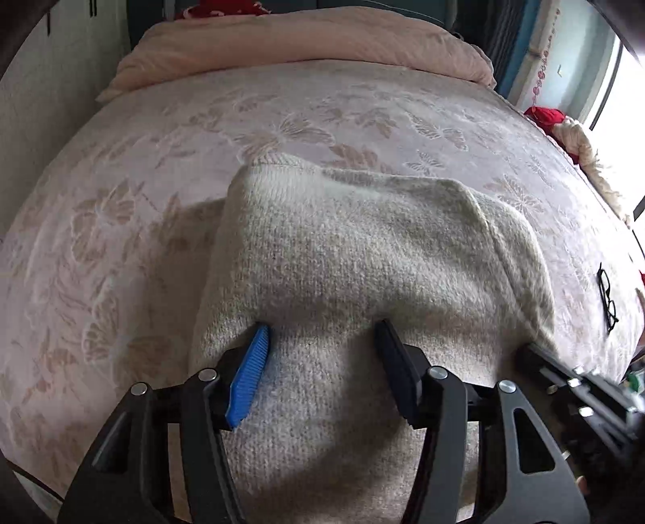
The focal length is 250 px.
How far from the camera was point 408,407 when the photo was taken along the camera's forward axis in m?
0.068

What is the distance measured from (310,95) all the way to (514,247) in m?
0.450

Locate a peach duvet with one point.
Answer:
(298, 44)

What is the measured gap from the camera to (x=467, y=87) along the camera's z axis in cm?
74.2

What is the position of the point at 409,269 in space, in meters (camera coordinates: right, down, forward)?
(0.045, 0.004, 0.123)

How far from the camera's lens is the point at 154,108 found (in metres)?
0.390

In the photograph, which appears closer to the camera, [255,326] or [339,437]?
[339,437]

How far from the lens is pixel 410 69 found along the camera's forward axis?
0.735 metres

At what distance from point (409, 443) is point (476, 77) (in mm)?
1488

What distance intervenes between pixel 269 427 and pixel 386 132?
390 millimetres

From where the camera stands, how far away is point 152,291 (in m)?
0.174

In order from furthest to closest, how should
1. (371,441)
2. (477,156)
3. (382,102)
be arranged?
(382,102)
(477,156)
(371,441)

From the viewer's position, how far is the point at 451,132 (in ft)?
1.262

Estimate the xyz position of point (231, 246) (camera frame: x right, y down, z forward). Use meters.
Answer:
(-0.050, -0.009, 0.131)

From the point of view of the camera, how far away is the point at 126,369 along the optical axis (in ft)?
0.443

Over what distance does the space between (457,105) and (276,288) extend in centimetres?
74.1

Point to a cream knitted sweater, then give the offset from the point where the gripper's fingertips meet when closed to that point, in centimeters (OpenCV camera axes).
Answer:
(354,258), offset (1.7, -3.7, -0.6)

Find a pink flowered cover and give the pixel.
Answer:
[121,225]

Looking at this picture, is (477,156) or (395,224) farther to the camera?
(477,156)

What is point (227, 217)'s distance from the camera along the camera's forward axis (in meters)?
0.152
